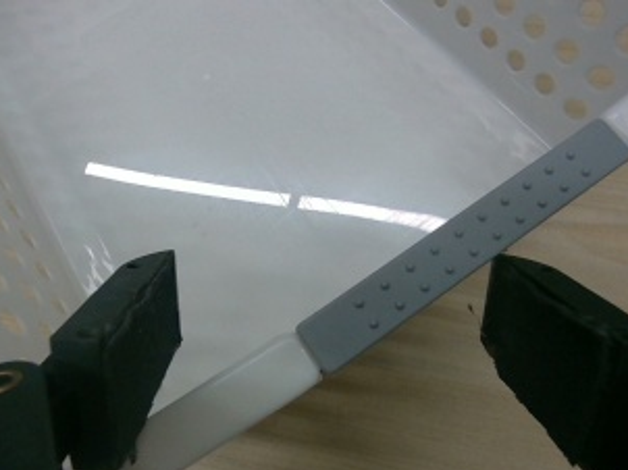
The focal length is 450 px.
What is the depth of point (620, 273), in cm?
16.2
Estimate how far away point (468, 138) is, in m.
0.190
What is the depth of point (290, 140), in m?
0.198
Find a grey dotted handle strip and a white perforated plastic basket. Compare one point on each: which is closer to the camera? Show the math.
Grey dotted handle strip: at (383, 300), depth ≈ 9.5 cm
White perforated plastic basket: at (267, 136), depth ≈ 20.0 cm
Depths: 9.5 < 20.0
Closer: grey dotted handle strip
